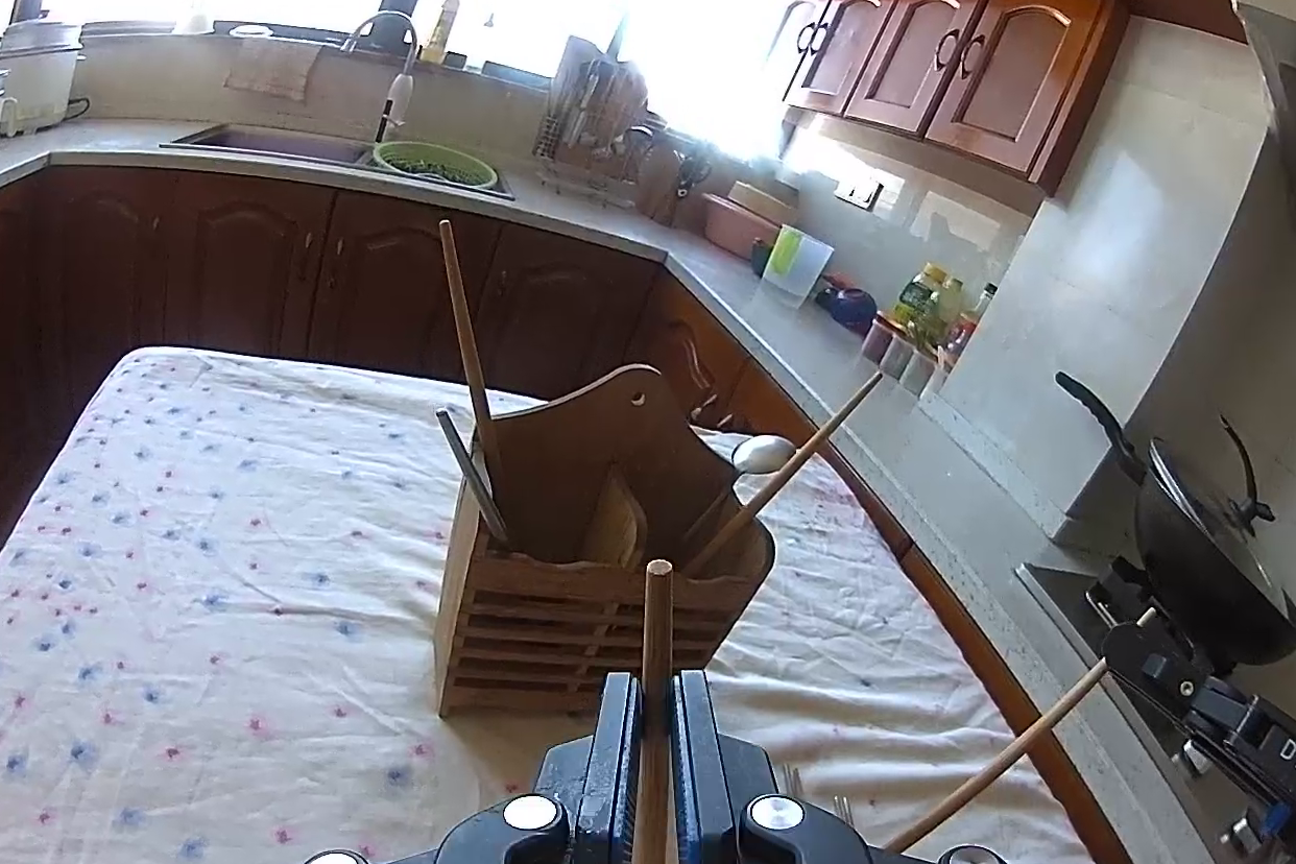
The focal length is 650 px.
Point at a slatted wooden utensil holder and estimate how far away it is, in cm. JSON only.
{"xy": [530, 630], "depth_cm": 29.9}
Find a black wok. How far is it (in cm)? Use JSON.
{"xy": [1191, 569], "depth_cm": 51.9}
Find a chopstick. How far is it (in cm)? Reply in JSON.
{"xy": [739, 522], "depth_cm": 32.4}
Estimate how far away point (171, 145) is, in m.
0.889
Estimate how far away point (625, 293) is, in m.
1.362
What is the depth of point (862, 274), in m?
1.537
